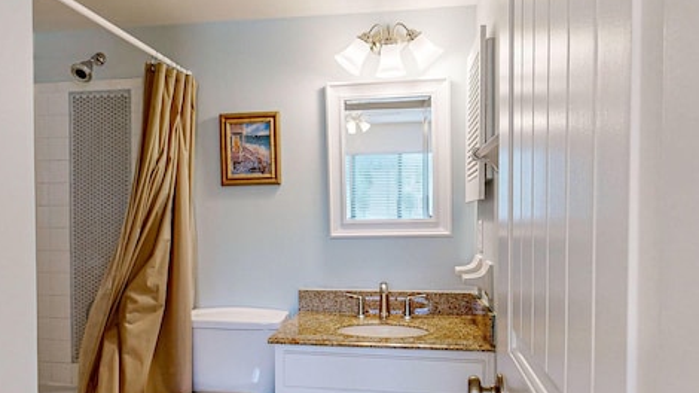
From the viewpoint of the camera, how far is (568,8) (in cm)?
48

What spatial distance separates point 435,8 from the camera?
2.26 metres

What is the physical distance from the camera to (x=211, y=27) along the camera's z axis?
2343 millimetres

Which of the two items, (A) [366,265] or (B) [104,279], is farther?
(A) [366,265]

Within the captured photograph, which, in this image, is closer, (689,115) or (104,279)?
(689,115)

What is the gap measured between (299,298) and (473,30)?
5.11ft

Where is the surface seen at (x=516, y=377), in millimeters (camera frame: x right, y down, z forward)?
(274, 299, 736)

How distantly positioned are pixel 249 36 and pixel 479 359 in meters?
1.88

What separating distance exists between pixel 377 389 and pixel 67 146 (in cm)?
193

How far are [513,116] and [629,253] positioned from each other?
0.47 metres

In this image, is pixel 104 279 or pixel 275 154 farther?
pixel 275 154

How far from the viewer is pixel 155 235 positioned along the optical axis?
6.29 ft

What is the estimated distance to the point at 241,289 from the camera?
7.46 ft

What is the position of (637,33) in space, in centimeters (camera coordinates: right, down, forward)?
(20, -11, 34)

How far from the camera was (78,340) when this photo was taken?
219cm

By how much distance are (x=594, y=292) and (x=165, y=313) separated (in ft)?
6.35

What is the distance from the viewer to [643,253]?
0.33 m

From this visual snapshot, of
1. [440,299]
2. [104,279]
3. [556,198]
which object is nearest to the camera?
[556,198]

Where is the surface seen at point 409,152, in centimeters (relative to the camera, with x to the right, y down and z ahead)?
(29, -21, 223)

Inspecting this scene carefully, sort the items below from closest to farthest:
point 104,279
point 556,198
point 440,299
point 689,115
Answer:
1. point 689,115
2. point 556,198
3. point 104,279
4. point 440,299

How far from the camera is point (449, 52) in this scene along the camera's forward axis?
2248 millimetres

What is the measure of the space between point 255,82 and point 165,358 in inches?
56.0

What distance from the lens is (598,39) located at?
1.30ft
